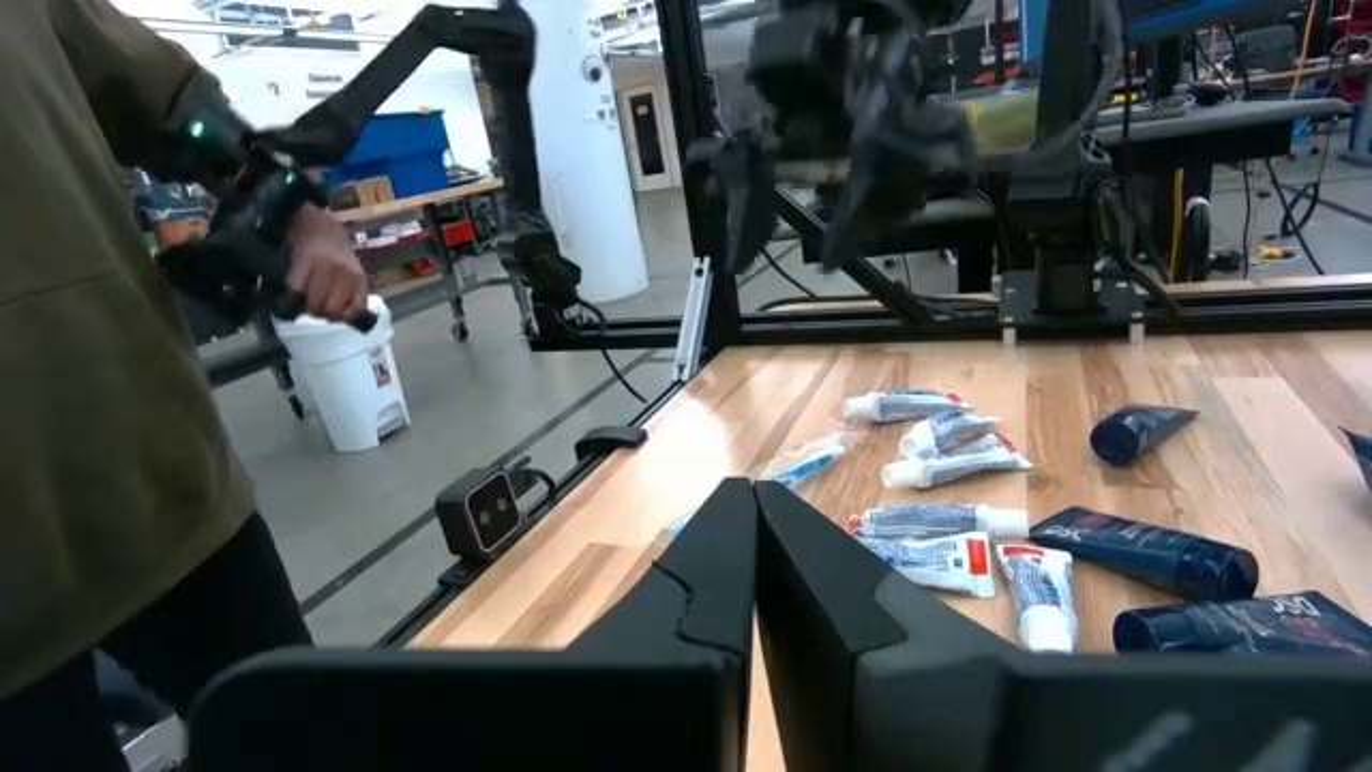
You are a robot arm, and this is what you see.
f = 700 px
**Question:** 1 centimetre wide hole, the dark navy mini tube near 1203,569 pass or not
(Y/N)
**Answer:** N

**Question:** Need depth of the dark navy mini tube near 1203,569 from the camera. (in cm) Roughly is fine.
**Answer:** 32 centimetres

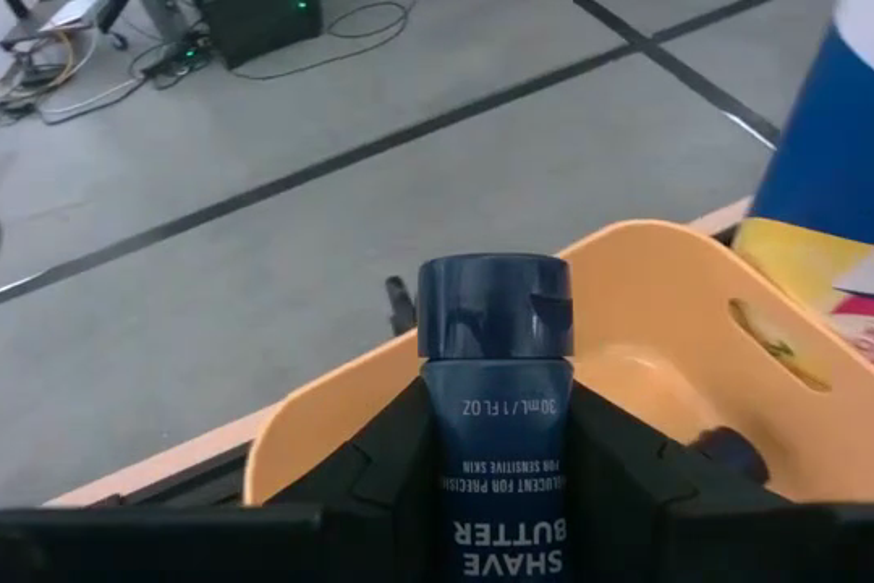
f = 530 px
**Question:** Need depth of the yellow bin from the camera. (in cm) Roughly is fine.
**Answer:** 19 centimetres

